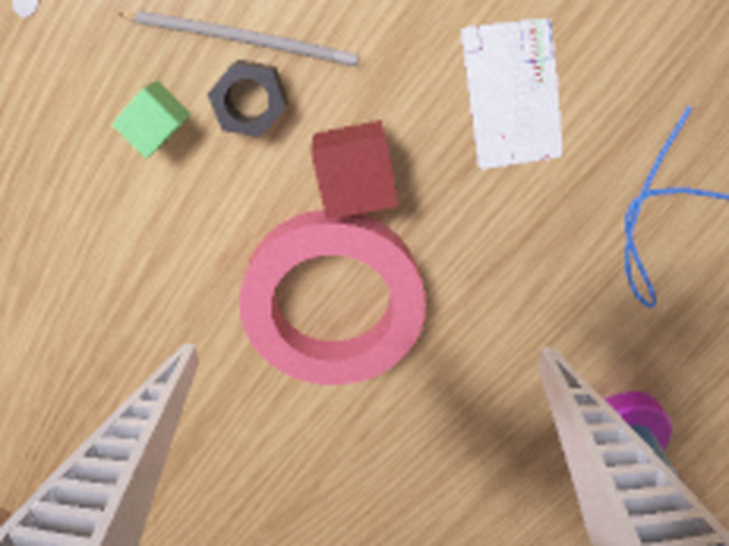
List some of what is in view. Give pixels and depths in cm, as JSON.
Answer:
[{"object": "card", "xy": [512, 93], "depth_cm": 33.2}, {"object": "nut", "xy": [231, 118], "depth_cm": 31.5}, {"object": "pen", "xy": [241, 36], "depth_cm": 30.7}, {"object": "cube", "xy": [149, 118], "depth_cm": 30.4}, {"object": "block", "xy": [355, 168], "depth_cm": 31.1}]

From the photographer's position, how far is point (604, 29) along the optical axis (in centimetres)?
31.6

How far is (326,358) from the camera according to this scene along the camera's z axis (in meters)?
0.386

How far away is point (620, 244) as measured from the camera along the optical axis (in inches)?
14.95

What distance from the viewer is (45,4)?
29.6cm

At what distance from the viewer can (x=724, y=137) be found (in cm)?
34.6

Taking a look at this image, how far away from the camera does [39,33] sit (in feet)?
0.996
